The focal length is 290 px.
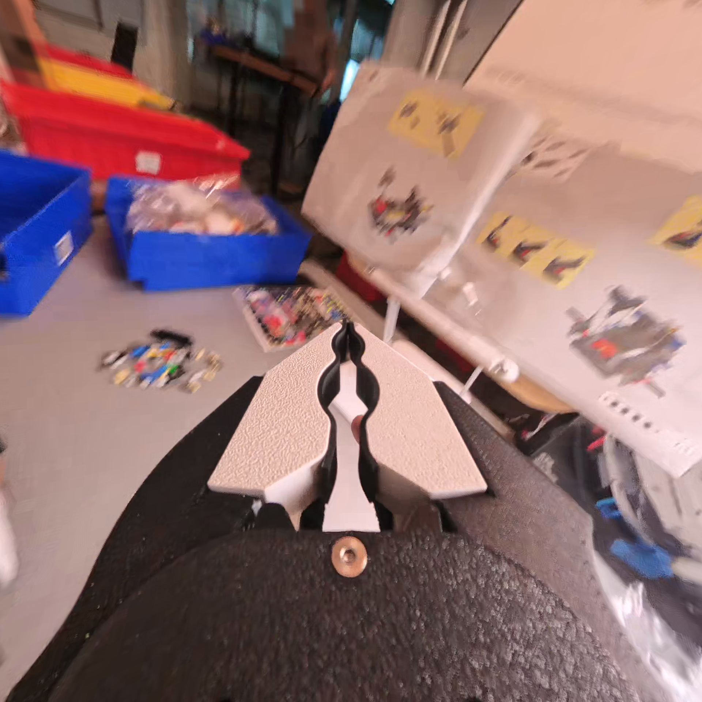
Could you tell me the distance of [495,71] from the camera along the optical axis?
31.4cm

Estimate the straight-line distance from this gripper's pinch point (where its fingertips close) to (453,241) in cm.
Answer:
21.9

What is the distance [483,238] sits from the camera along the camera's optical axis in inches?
11.96

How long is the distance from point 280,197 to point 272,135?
1.55 m

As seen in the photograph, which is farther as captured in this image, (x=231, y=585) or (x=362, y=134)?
(x=362, y=134)

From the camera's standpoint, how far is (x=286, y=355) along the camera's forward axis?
0.45m

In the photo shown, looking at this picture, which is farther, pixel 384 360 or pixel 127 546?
pixel 384 360

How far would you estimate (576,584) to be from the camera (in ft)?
0.16

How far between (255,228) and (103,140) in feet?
1.17

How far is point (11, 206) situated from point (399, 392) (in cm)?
72.8

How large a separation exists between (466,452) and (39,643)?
0.29m

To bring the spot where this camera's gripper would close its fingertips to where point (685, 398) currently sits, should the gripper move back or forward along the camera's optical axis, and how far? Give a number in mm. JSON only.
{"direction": "forward", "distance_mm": 70}

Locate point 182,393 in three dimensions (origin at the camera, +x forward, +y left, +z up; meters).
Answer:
(0.346, 0.198, -0.050)

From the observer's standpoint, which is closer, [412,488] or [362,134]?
[412,488]

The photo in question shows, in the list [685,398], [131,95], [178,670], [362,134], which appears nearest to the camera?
[178,670]

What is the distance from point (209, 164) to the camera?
70.6 cm

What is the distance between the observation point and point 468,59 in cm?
378.2

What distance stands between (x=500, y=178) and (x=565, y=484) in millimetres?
366

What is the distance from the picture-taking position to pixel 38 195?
1.581 ft

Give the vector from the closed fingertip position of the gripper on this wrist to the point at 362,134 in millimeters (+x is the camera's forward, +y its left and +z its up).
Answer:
(214, -14, 255)

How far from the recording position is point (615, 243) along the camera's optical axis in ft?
0.82

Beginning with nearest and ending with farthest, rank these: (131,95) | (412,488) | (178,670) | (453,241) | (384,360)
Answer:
(178,670) → (412,488) → (384,360) → (453,241) → (131,95)

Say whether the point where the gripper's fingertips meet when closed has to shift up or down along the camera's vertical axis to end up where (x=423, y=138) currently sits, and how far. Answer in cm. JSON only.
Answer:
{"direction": "up", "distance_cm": 21.7}

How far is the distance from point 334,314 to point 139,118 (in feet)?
2.44

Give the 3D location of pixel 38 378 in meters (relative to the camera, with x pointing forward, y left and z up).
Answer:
(0.308, 0.326, -0.029)

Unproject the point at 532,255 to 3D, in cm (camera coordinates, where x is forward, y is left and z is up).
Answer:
(28.0, -17.3, 9.1)

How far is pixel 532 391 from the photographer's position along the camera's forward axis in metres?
0.29
